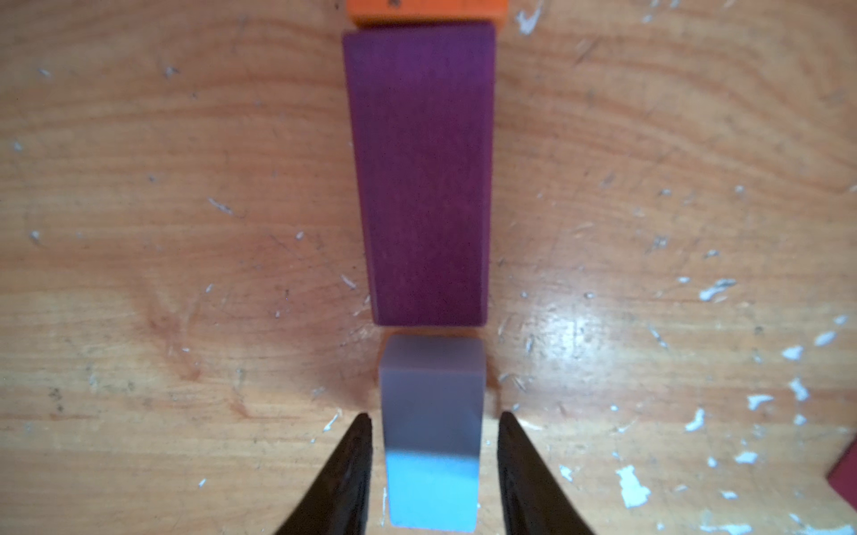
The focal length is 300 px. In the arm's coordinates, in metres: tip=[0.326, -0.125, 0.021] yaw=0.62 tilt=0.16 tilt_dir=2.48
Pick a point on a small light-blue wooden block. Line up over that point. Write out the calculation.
Small light-blue wooden block: pixel (431, 394)
Going straight down, the gripper lands at: (434, 427)
Offset right in the picture ≈ 0.000 m
Offset up in the picture ≈ 0.021 m
Picture right, in the arm's axes = (cos(yaw), sin(yaw)) = (cos(0.62), sin(0.62)) = (0.814, 0.581)
Picture up, in the arm's axes = (-sin(yaw), cos(yaw)) = (-0.581, 0.814)
Move = offset right · picture right + offset up · picture up = 0.000 · (0.814, 0.581) + 0.021 · (-0.581, 0.814) = (-0.012, 0.017) m
Goal = tip + move = (0.326, -0.125) + (-0.012, 0.017) = (0.314, -0.108) m
Length of the move = √((-0.012)² + 0.017²) = 0.021 m
Already lined up (within 0.02 m)? 0.021 ≥ 0.02, so no
